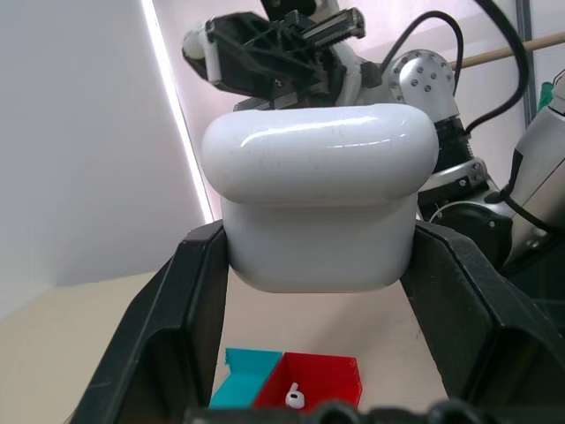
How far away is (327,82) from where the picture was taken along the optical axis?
0.21m

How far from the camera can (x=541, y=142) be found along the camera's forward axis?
0.858 feet

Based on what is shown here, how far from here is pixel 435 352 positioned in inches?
3.02

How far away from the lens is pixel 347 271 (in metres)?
0.09

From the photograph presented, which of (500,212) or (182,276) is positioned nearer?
(182,276)

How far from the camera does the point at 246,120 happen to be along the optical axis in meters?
0.08

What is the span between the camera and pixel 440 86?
29.7 centimetres

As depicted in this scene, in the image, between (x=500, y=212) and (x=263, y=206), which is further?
(x=500, y=212)

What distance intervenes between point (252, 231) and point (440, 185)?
261mm

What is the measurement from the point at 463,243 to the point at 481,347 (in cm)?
2.2

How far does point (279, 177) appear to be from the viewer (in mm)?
73

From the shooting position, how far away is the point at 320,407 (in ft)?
0.16

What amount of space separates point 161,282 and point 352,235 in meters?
0.04

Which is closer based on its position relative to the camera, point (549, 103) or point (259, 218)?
point (259, 218)

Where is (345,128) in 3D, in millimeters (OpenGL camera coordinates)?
(13, 18, -72)

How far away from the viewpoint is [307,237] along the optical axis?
8.6 cm

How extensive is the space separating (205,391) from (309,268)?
37 mm

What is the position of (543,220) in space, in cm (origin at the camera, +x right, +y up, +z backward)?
(20.9, -0.6, -27.4)

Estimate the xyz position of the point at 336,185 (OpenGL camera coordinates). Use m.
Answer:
(0.011, 0.006, -0.073)

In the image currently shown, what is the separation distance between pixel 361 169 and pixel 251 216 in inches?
1.14

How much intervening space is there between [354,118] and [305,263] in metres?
0.04
